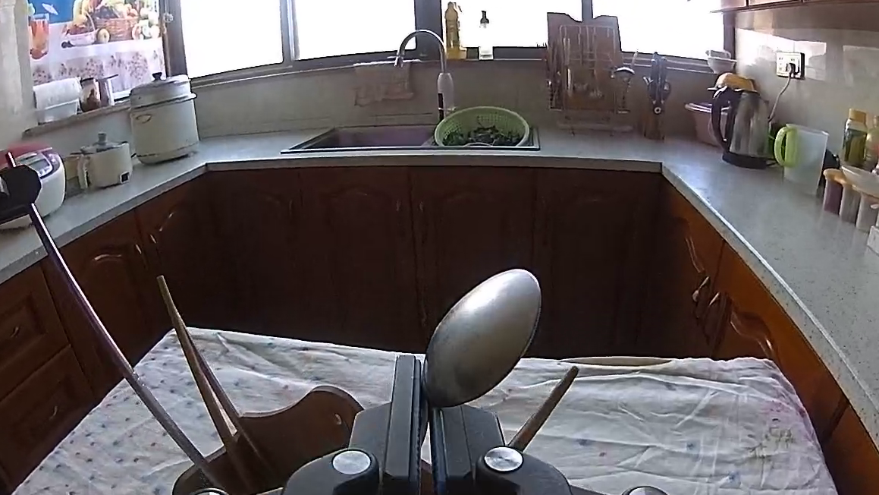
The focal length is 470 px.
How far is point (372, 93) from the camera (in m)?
1.80
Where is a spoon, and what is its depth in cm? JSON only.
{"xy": [485, 331], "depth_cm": 10.0}
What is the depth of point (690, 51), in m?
1.59
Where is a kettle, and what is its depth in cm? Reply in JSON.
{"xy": [742, 136], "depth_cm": 108.9}
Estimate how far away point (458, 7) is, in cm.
163.3
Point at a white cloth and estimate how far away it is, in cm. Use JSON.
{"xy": [721, 434], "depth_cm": 35.5}
